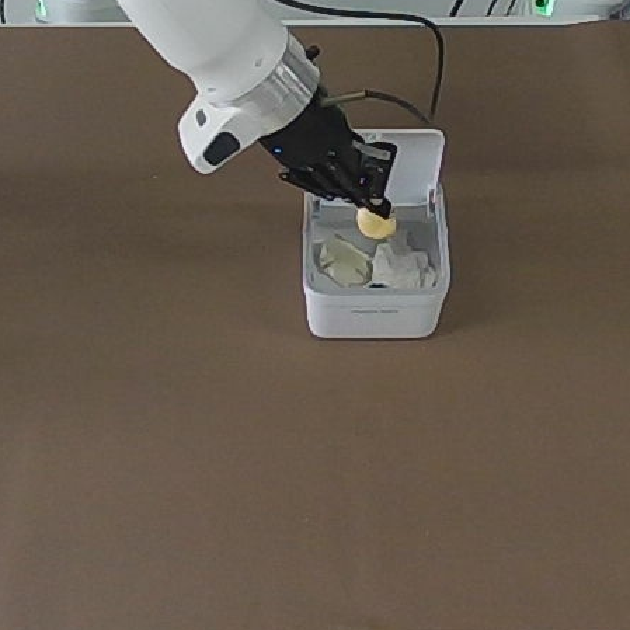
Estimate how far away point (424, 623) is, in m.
0.789
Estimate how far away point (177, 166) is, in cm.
109.6
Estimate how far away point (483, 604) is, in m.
0.801
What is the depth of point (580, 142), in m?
1.128
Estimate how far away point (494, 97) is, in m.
1.170
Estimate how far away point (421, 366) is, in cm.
93.9
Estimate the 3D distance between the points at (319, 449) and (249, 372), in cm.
11.4
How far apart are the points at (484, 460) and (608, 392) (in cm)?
15.8
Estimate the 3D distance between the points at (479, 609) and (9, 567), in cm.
44.2
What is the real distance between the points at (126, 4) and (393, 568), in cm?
56.9
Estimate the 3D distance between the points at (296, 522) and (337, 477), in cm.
5.9
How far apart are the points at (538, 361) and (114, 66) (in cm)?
68.7
